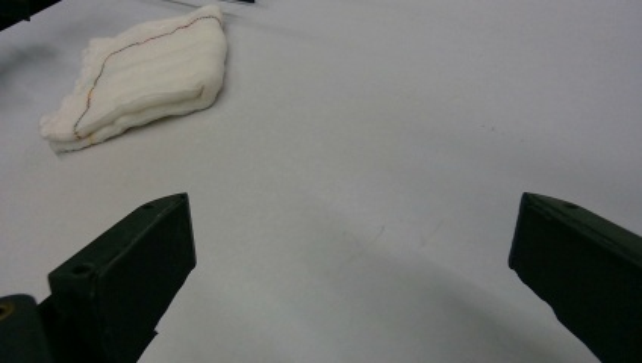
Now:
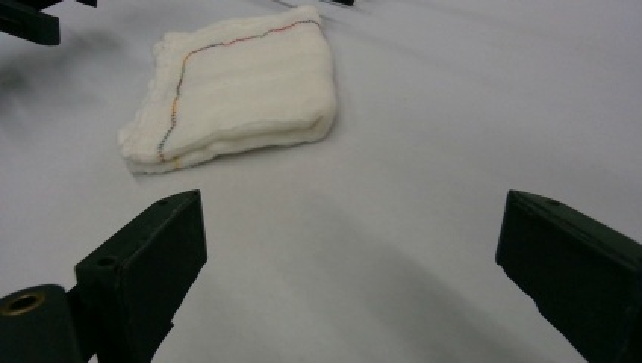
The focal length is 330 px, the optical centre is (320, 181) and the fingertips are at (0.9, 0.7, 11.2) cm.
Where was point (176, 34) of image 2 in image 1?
[100, 39]
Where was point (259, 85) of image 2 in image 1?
[159, 69]
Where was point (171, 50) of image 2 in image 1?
[95, 53]
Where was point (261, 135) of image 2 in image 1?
[157, 106]
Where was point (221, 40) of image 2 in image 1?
[137, 40]
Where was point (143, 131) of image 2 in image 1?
[62, 115]
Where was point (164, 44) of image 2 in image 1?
[89, 49]
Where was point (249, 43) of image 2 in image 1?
[158, 40]
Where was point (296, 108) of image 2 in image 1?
[182, 81]
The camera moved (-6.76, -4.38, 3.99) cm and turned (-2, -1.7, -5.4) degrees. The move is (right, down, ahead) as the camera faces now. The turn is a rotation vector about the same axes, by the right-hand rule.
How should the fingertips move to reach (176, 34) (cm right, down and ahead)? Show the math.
Match in image 1: (100, 39)
Lens distortion: small
Corrected for the turn = (100, 39) rotated by (2, 1.7, 5.4) degrees = (125, 8)
Parallax in x = 125 − 176 = -51 px
Pixels from centre = 125 − 320 = -195 px
Depth = (focal length × move right − pixels from centre × move ahead) / parallax = (330 × (-6.76) − (-195) × 3.99) / (-51) = (-2230.8 − (-778.05)) / (-51) = -1452.75 / (-51) = 28.5 cm
Right of the camera ≈ -12.5 cm
Down from the camera ≈ -12.8 cm
Offset = (right, down, depth) − fingertips = (-12.5, -12.8, 28.5) − (0.9, 0.7, 11.2) = (-13.4, -13.5, 17.3) cm
If I closed now, would that point be between the fingertips? no
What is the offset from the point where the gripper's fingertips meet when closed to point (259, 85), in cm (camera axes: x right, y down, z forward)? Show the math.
Match in image 1: (159, 69)
Lens distortion: small
Corrected for the turn = (159, 69) rotated by (2, 1.7, 5.4) degrees = (181, 43)
Parallax in x = 181 − 259 = -78 px
Pixels from centre = 181 − 320 = -139 px
Depth = (focal length × move right − pixels from centre × move ahead) / parallax = (330 × (-6.76) − (-139) × 3.99) / (-78) = (-2230.8 − (-554.61)) / (-78) = -1676.19 / (-78) = 21.5 cm
Right of the camera = (x − centre x) × depth / focal length = (259 − 320) × 21.5 / 330 = -4.0 cm
Down from the camera = (y − centre y) × depth / focal length = (85 − 181) × 21.5 / 330 = -6.3 cm
Offset = (right, down, depth) − fingertips = (-4.0, -6.3, 21.5) − (0.9, 0.7, 11.2) = (-4.9, -7.0, 10.3) cm
If I closed now, would that point be between the fingertips? no
